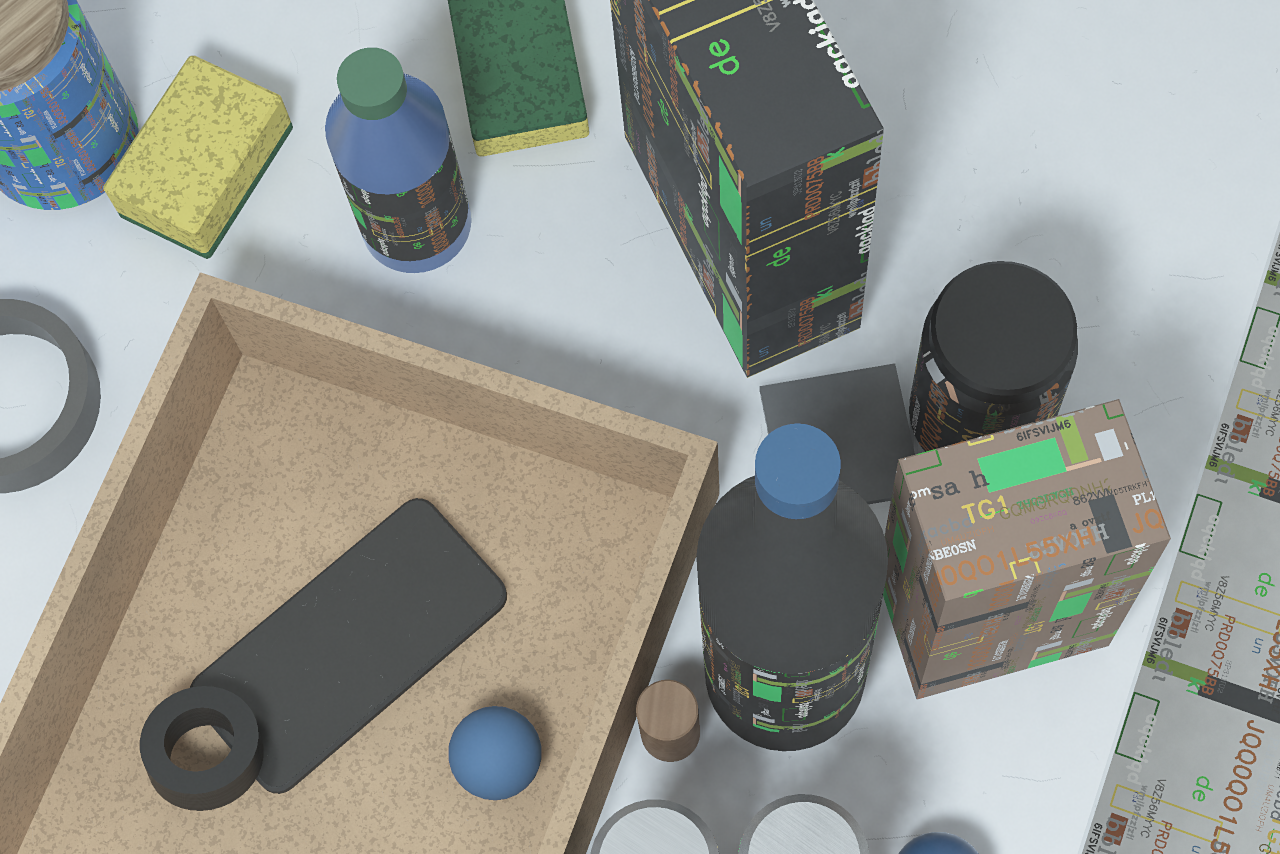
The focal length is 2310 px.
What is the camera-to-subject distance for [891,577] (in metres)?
1.05

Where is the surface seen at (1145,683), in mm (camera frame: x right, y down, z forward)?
(428, 217, 1954)

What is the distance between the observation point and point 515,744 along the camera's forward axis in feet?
3.42

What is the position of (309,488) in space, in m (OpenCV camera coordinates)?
(-0.162, 0.030, 1.130)

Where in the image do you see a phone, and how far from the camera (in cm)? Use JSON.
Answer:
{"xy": [356, 639], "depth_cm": 109.4}

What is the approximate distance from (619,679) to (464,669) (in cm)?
10.8

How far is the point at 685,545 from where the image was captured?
3.474 feet

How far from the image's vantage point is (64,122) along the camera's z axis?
1115 millimetres

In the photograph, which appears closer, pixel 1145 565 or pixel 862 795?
pixel 1145 565

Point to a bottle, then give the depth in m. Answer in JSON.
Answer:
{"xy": [790, 594], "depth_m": 0.878}

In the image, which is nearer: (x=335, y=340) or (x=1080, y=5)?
(x=335, y=340)

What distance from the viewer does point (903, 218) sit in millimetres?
1168

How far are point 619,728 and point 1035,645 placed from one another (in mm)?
192

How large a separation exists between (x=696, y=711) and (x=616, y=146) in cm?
31.5

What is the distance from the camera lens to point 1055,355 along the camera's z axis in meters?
1.02

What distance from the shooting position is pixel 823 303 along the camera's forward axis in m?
1.09

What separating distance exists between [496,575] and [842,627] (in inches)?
9.90

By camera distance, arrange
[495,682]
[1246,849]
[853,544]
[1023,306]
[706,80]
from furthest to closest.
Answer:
[1246,849] > [495,682] > [1023,306] > [706,80] > [853,544]

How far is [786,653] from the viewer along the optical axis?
907 mm
